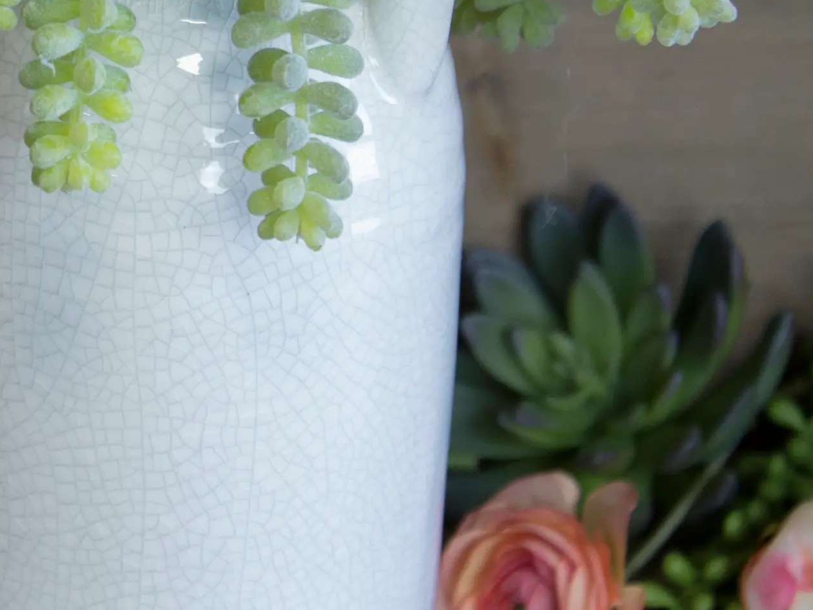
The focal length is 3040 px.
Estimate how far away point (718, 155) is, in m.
0.79
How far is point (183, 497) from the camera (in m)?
0.60
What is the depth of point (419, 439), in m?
0.63
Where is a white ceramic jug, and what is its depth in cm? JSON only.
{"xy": [179, 446], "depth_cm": 60.2}
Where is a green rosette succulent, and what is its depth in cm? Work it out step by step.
Pixel: (605, 361)
Opposite edges: (459, 381), (790, 334)
Size in the image = √((790 − 459)² + (381 − 334)²) = 334 px
Actual size ≈ 8.2 cm
Distance = focal length × actual size / size in the image = 3040 × 8.2 / 334 = 74.6 cm
